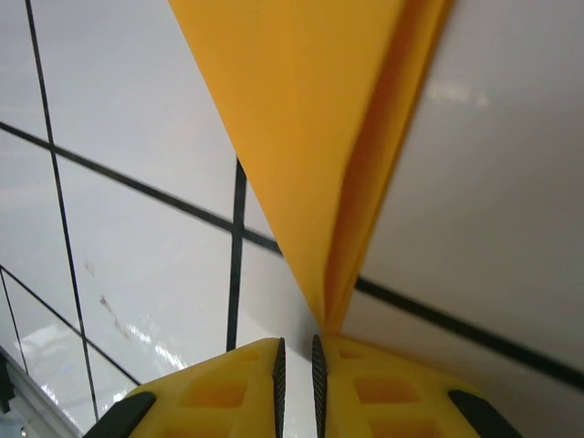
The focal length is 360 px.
1. Can you tell if pixel (x=236, y=83) is more than 1 inch away from the camera? (Y/N)
Y.
2. I want the depth gap: how far behind pixel (x=286, y=303) is pixel (x=50, y=235)?
Approximately 3.0 inches.
3. Give me the depth of pixel (x=140, y=68).
Approximately 4.0 inches.
4. Can you see whether pixel (x=300, y=354) or pixel (x=103, y=407) is farther from the camera?
Pixel (x=103, y=407).
5. Depth reading at pixel (x=94, y=42)?
Approximately 4.3 inches.
